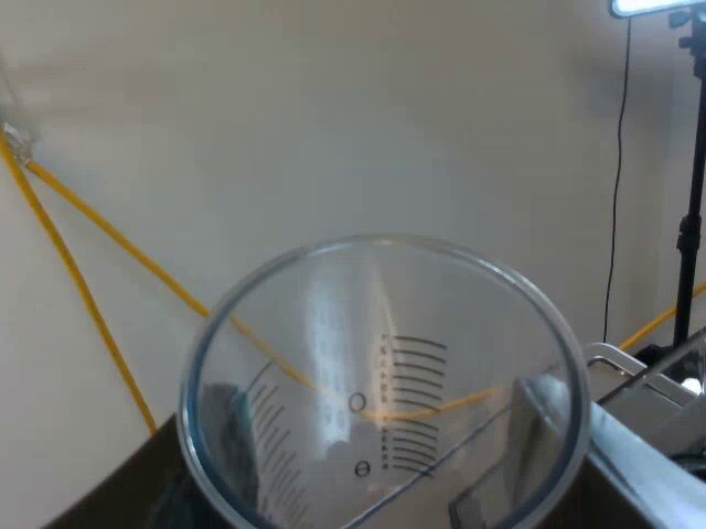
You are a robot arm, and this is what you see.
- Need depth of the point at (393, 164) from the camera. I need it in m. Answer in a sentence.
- The point at (393, 164) has a depth from the camera of 0.862 metres.
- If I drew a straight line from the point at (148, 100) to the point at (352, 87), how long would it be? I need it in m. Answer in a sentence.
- The vector from the point at (148, 100) to the point at (352, 87) has a length of 0.236 metres.
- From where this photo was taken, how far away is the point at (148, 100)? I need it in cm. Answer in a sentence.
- The estimated depth of the point at (148, 100) from the camera is 75.8 centimetres.
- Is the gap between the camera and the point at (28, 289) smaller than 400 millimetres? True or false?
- False
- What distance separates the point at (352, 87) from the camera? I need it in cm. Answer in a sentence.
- Seen from the camera, the point at (352, 87) lies at a depth of 80.6 centimetres.
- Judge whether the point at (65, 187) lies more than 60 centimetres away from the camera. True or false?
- True
